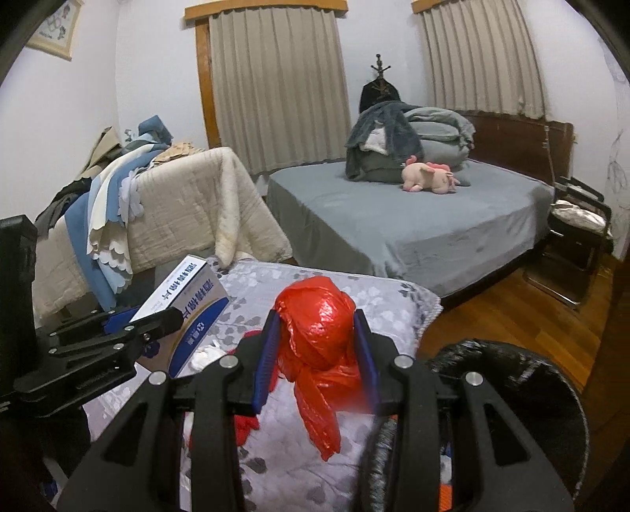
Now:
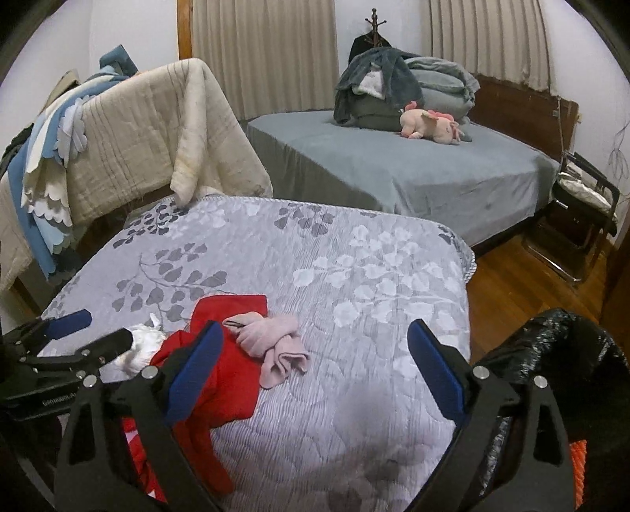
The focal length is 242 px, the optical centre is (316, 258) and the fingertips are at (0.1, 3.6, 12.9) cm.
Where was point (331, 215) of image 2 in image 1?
[329, 279]
